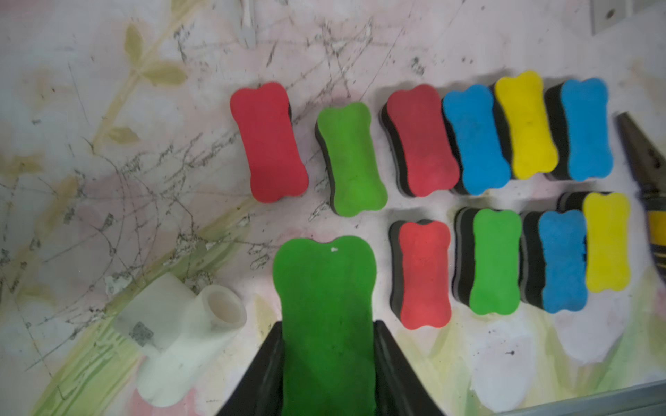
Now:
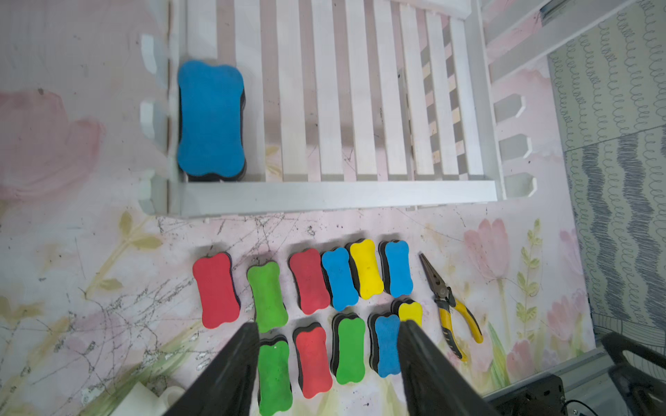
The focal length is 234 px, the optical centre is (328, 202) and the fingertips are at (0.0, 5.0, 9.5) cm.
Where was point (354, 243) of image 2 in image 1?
[503, 78]
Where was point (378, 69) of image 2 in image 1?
out of view
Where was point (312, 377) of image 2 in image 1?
[419, 298]
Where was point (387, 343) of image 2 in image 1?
[561, 257]
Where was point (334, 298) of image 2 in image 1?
[466, 173]
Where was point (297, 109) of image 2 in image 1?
out of view
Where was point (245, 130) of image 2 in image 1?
out of view
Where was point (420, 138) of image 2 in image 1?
out of view
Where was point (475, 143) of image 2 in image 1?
out of view
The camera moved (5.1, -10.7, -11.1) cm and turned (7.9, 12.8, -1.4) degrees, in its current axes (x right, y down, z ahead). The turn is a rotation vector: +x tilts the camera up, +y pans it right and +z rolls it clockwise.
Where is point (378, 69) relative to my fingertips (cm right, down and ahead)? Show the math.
Same point in image 1: out of view, so can't triangulate
Estimated depth ~ 21.5 cm
Right of the camera ~ 4.6 cm
Down from the camera ~ -11.5 cm
Offset = (right, down, depth) - fingertips = (4.6, -11.5, 21.5) - (0.0, 5.0, 9.5) = (4.6, -16.5, 12.0) cm
Between the fingers? no
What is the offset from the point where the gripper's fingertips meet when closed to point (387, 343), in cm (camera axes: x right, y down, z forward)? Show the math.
Same point in image 1: (561, 257)
Lens distortion: small
With the camera's turn undone = (561, 257) rotated by (-7.9, -12.8, 1.4) degrees = (480, 284)
Disparity in x = 480 - 387 = 93 px
Pixels from centre = 480 - 328 = 152 px
Depth = (focal length * move right - pixels from centre * move ahead) / disparity = (234 * 5.1 - 152 * (-11.1)) / 93 = (1193.4 - (-1687.2)) / 93 = 2880.6 / 93 = 31.0 cm
Right of the camera ~ 7.8 cm
Down from the camera ~ 17.5 cm
Offset = (right, down, depth) - fingertips = (7.8, 17.5, 31.0) - (0.0, 5.0, 9.5) = (7.8, 12.5, 21.5) cm
Between the fingers? no
